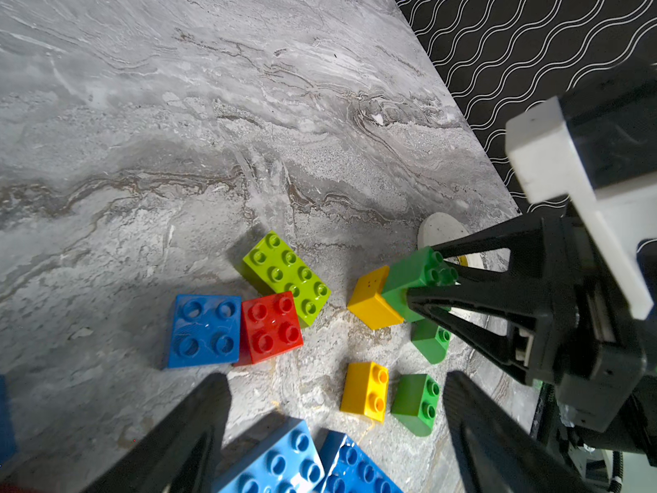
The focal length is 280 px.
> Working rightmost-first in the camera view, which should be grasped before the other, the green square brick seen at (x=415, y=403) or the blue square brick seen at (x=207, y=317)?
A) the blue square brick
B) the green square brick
B)
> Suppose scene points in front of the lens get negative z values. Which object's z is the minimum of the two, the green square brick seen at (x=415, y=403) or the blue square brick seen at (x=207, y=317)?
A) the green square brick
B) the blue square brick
A)
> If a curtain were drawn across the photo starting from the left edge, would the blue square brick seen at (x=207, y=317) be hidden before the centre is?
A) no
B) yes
B)
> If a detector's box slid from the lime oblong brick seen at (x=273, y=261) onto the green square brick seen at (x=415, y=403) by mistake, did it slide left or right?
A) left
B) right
B)
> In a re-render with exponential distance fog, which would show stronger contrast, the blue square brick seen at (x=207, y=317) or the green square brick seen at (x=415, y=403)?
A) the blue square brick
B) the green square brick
A)
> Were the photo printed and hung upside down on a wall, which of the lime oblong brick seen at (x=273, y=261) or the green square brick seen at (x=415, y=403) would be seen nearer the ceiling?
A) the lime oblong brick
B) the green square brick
B)
